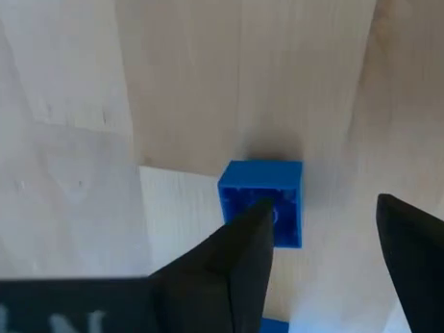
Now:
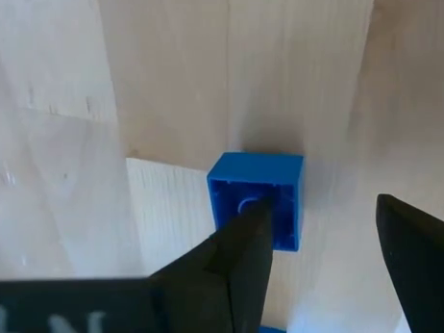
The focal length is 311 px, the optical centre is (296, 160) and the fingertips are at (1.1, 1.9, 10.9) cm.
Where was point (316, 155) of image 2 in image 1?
[316, 160]
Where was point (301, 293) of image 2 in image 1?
[303, 287]
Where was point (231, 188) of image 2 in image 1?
[239, 194]
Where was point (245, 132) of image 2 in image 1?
[250, 141]
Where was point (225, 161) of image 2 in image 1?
[233, 169]
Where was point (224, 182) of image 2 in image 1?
[233, 189]
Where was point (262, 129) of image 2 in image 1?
[267, 138]
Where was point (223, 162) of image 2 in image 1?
[231, 170]
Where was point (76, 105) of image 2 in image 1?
[92, 118]
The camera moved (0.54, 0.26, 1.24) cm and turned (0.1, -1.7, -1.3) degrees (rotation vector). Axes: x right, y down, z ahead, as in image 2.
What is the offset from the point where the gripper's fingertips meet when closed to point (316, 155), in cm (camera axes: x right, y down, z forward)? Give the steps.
Match in image 1: (316, 160)
Lens distortion: small
Without the rotation = (316, 160) rotated by (-0.1, 1.7, 1.3) degrees = (325, 161)
Disparity in x = 325 − 316 = 9 px, too small to triangulate
Depth by eye ≈ 12.9 cm
Right of the camera = (x − centre x) × depth ÷ focal length = (316 − 296) × 12.9 ÷ 311 = 0.8 cm
Down from the camera = (y − centre y) × depth ÷ focal length = (155 − 160) × 12.9 ÷ 311 = -0.2 cm
Offset = (right, down, depth) − fingertips = (0.8, -0.2, 12.9) − (1.1, 1.9, 10.9) = (-0.3, -2.1, 2.0) cm
If I closed now, would that point be between the fingertips? no
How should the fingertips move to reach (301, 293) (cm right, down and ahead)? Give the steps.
Match in image 1: (303, 287)
Lens distortion: small
Without the rotation = (303, 287) rotated by (-0.1, 1.7, 1.3) degrees = (309, 288)
Disparity in x = 309 − 301 = 8 px, too small to triangulate
Depth by eye ≈ 16.9 cm
Right of the camera = (x − centre x) × depth ÷ focal length = (301 − 296) × 16.9 ÷ 311 = 0.3 cm
Down from the camera = (y − centre y) × depth ÷ focal length = (293 − 160) × 16.9 ÷ 311 = 7.2 cm
Offset = (right, down, depth) − fingertips = (0.3, 7.2, 16.9) − (1.1, 1.9, 10.9) = (-0.8, 5.3, 6.0) cm
If I closed now, would that point be between the fingertips? no
